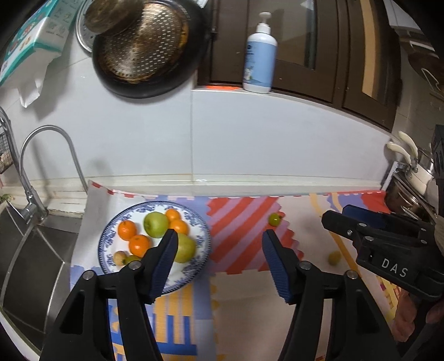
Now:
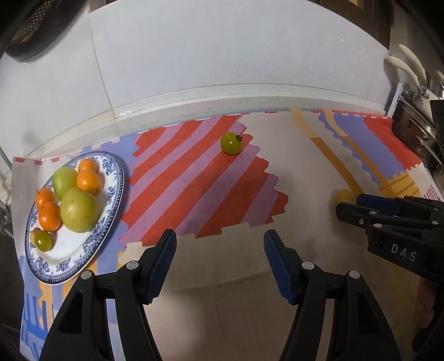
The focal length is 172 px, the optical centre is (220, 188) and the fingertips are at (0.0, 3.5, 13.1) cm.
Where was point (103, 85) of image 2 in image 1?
[191, 154]
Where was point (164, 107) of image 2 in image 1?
[232, 184]
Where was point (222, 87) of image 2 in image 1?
[271, 176]
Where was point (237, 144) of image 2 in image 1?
[278, 220]
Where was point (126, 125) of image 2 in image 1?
[201, 189]
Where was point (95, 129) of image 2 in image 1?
[175, 185]
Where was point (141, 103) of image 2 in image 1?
[216, 176]
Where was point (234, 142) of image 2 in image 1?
[277, 219]
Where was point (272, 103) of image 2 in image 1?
[298, 190]
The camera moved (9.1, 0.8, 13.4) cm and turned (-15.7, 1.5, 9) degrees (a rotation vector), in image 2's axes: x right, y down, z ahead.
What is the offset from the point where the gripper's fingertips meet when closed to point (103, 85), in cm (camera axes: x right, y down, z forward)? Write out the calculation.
Same point in image 1: (191, 154)
Lens distortion: too large to triangulate
Depth ≈ 17.7 cm
Right of the camera ≈ -17.6 cm
Down from the camera ≈ -15.6 cm
Offset = (right, down, depth) - fingertips = (-17.6, -15.6, 17.7) - (0.0, 3.5, 13.1) = (-17.6, -19.1, 4.6) cm
Would closing now pinch that exact spot? no
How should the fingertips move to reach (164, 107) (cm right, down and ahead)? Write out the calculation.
Same point in image 1: (232, 184)
Lens distortion: too large to triangulate
Depth ≈ 22.9 cm
Right of the camera ≈ -8.4 cm
Down from the camera ≈ -12.4 cm
Offset = (right, down, depth) - fingertips = (-8.4, -12.4, 22.9) - (0.0, 3.5, 13.1) = (-8.4, -15.9, 9.8) cm
Would closing now pinch that exact spot? no
